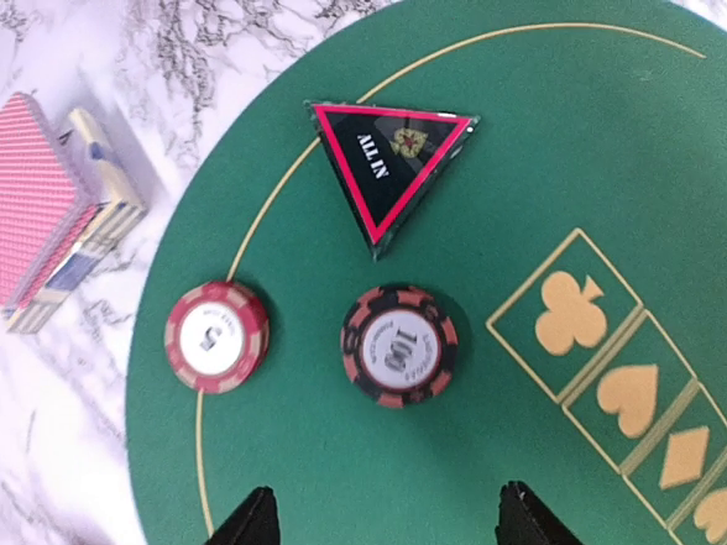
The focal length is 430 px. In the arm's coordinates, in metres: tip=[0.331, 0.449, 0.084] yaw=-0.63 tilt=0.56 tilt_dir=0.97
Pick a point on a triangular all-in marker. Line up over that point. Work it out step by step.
Triangular all-in marker: pixel (388, 153)
Spot straight below the gripper: (391, 449)
Offset right in the image: about 0.001 m
Offset up in the image: about 0.109 m
Image right, in the arm's axes = (cos(yaw), sin(yaw)) = (cos(-0.63), sin(-0.63)) = (0.808, -0.589)
Image up, in the arm's axes = (-sin(yaw), cos(yaw)) = (0.589, 0.808)
Move = offset right * image right + offset up * image up = 0.001 * (0.808, -0.589) + 0.109 * (0.589, 0.808) = (0.065, 0.087) m
Target = tip + move = (0.331, 0.449) + (0.065, 0.087) = (0.396, 0.536) m
Length of the move = sqrt(0.065^2 + 0.087^2) = 0.109 m
Lined up before moving (within 0.02 m)? 0.109 >= 0.02, so no
